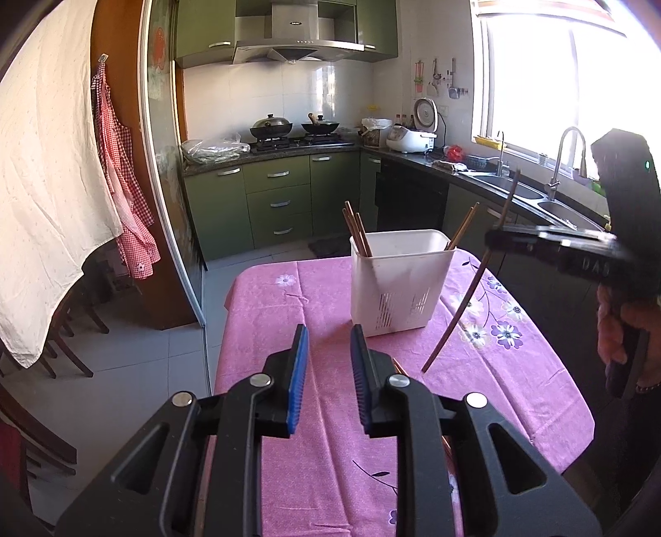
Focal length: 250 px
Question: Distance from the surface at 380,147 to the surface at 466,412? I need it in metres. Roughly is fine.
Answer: Roughly 1.87 metres.

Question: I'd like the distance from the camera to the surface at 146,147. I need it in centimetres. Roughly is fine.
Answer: Roughly 76 centimetres.

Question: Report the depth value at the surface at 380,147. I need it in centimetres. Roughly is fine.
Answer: Roughly 165 centimetres.

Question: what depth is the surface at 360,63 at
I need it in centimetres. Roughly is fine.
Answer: Roughly 181 centimetres.

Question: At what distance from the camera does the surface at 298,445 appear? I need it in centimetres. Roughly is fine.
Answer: Roughly 26 centimetres.

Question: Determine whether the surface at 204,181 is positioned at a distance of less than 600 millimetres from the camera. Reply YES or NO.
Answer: NO.

